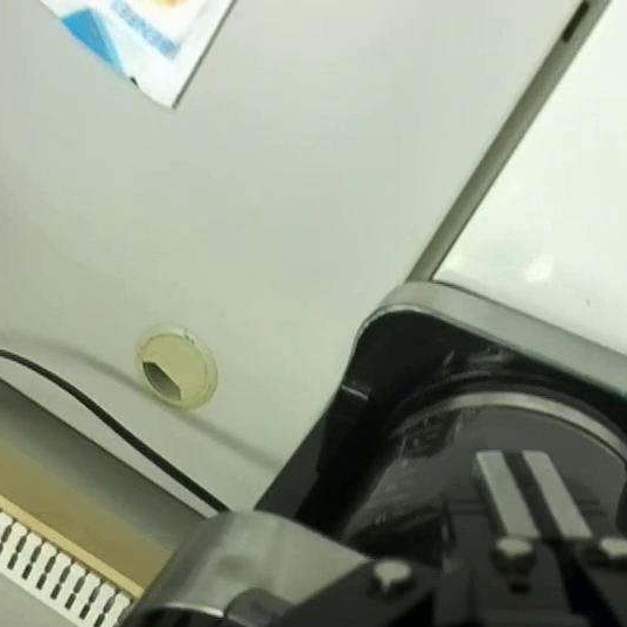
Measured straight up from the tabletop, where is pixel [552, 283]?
Approximately 0.0 centimetres
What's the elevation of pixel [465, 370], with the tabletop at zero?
Approximately 5.2 centimetres
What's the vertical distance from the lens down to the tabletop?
Approximately 43.9 centimetres
